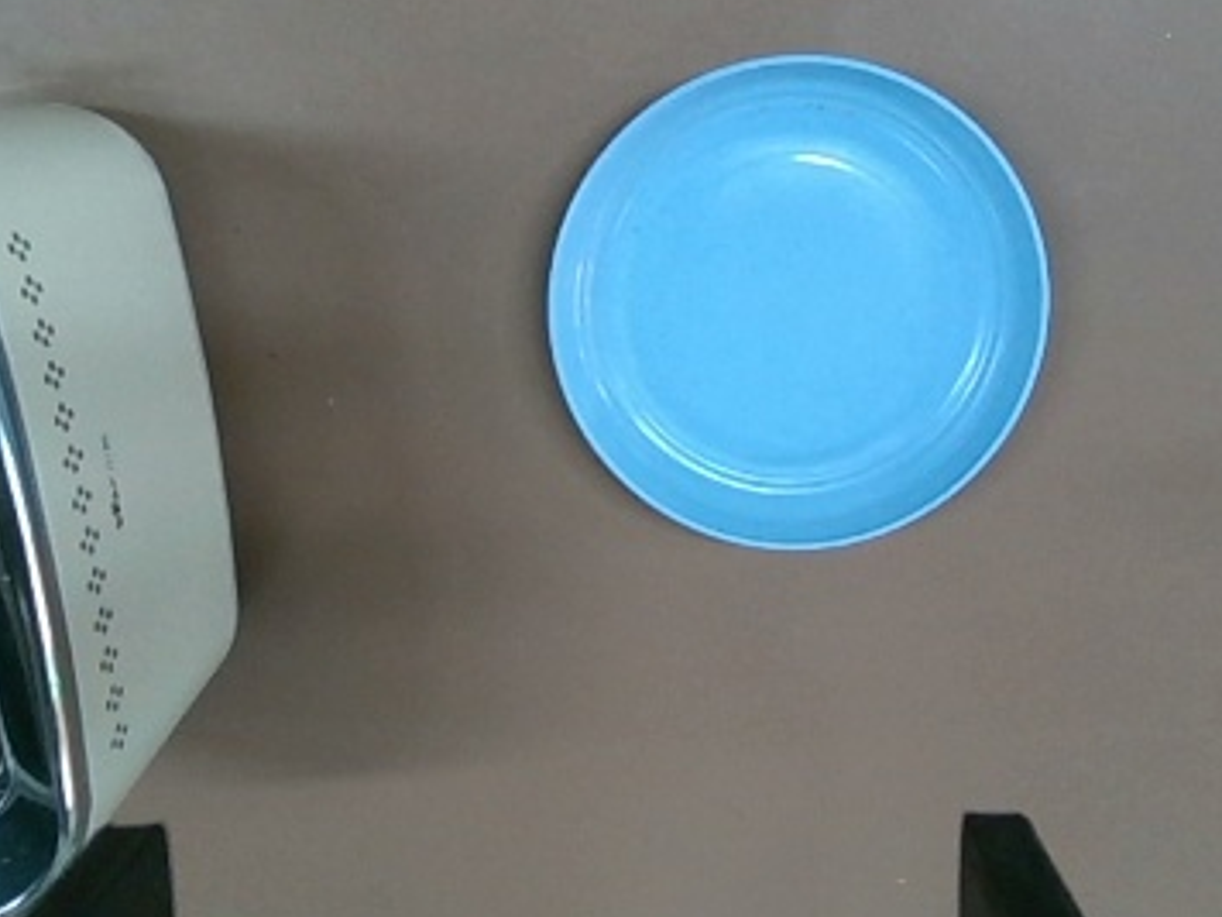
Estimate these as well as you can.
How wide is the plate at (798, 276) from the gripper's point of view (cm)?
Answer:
about 19.9cm
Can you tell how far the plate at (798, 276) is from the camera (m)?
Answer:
about 0.540m
